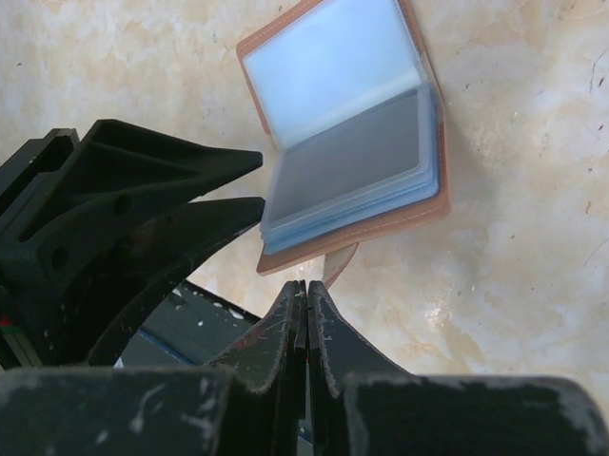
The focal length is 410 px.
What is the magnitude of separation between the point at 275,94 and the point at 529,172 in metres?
0.147

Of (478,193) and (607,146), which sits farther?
(478,193)

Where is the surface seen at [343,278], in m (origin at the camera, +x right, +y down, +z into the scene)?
(0.024, 0.031, 0.248)

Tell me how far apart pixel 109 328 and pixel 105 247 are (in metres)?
0.036

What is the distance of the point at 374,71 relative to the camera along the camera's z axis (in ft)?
0.710

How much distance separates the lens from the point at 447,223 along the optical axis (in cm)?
21.0

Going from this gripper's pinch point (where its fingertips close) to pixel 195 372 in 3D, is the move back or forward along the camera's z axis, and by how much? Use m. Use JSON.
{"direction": "back", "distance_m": 0.115}

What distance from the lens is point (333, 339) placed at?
0.293 feet

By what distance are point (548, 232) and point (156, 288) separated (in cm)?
18.3

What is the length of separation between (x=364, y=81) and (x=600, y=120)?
0.366 feet

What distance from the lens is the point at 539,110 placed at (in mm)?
181

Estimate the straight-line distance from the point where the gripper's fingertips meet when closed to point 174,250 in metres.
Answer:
0.084

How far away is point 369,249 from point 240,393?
0.669 ft

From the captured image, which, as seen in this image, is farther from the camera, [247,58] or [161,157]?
[247,58]

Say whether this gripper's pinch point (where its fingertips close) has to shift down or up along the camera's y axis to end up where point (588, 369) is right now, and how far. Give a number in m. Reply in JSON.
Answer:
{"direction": "down", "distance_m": 0.044}

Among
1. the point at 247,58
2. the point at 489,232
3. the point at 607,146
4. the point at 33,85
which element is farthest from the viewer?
the point at 33,85

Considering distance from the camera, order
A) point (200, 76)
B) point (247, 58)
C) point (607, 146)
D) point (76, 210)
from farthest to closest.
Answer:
point (200, 76), point (247, 58), point (607, 146), point (76, 210)

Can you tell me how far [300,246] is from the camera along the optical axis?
0.639 feet

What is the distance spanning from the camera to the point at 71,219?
0.451 feet

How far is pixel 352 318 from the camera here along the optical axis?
9.84 inches

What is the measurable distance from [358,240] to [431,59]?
0.332ft

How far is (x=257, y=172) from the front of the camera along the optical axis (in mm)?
273

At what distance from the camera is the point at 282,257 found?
0.655ft

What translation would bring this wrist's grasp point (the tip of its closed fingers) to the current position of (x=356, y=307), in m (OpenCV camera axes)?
(0.031, 0.026, 0.099)

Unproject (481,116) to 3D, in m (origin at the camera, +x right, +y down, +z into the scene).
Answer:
(0.085, -0.053, 0.194)

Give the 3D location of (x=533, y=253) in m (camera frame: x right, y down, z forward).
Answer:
(0.108, 0.012, 0.190)

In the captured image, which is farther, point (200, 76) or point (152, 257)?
point (200, 76)
